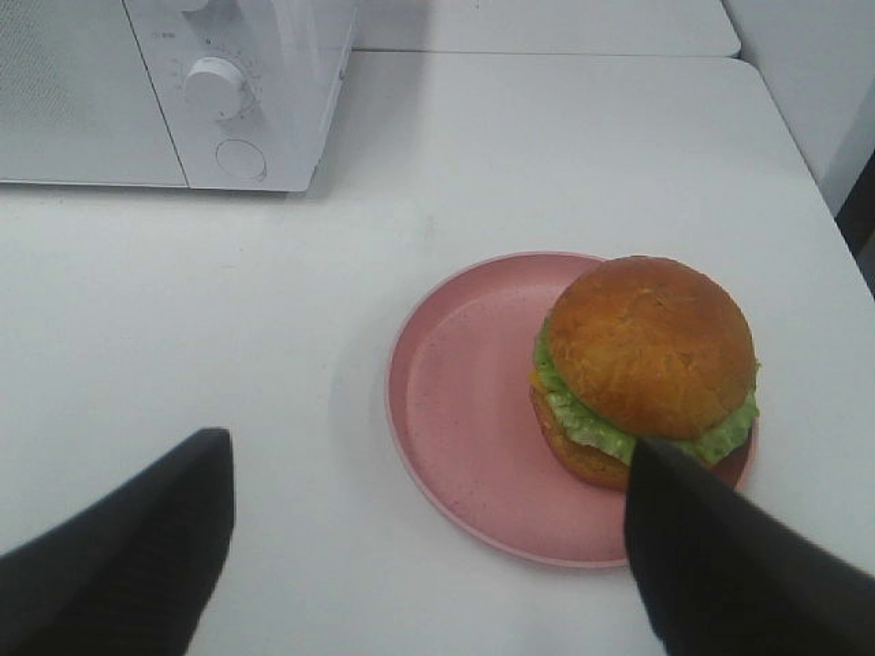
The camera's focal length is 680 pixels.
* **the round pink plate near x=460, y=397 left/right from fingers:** 1.8 centimetres to the right
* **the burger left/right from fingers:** 9.8 centimetres to the right
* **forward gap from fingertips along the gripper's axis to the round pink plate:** 26.0 centimetres
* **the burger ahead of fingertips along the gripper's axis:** 18.0 centimetres
